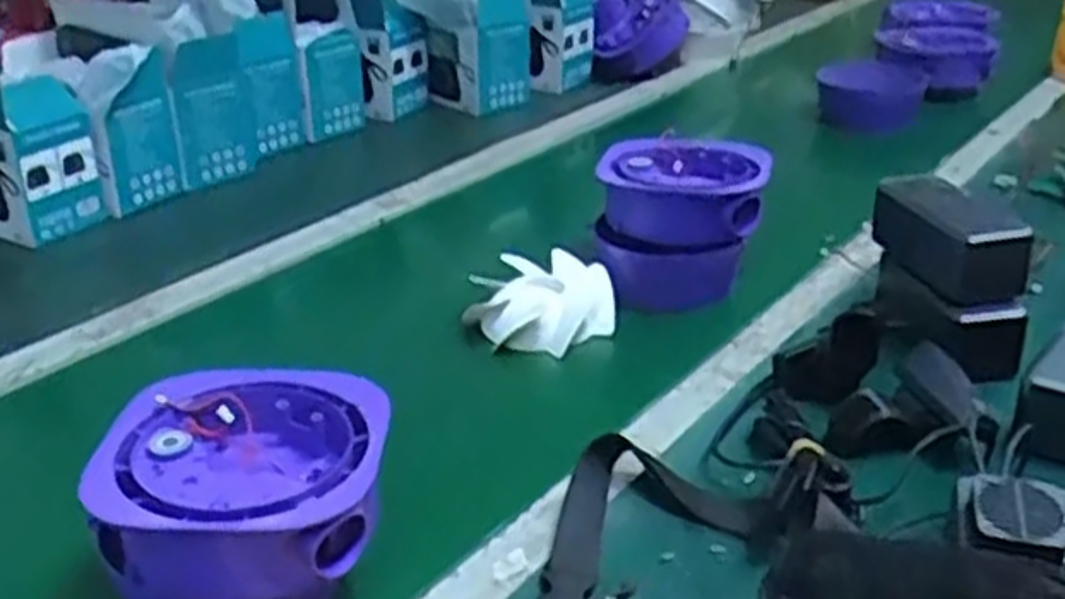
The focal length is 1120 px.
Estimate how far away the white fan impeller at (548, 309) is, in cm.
87.7
